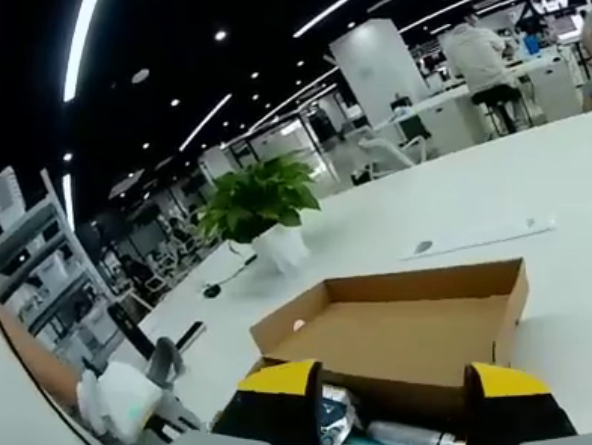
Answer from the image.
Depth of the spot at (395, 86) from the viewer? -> 5.05m
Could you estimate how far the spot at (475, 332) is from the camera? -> 0.25m
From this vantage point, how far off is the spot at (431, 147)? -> 3.11m
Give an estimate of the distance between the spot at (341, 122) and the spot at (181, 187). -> 3.34m
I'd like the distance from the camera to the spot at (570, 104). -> 1.92m
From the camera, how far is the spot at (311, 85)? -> 5.64m
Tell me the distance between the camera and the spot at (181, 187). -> 6.02m
